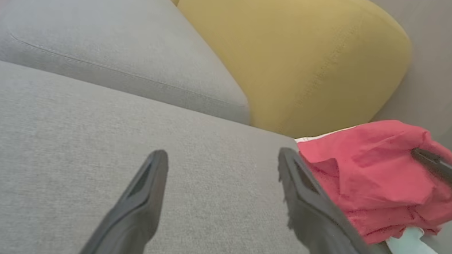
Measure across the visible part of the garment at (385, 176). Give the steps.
Actual span: about 14.1 cm
Edges: (373, 122), (399, 237)
Span in pixels = sqrt((399 - 373)^2 + (237 - 122)^2) = 118 px
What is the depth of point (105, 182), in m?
0.225
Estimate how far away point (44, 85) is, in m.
0.309
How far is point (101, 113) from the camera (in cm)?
30.7
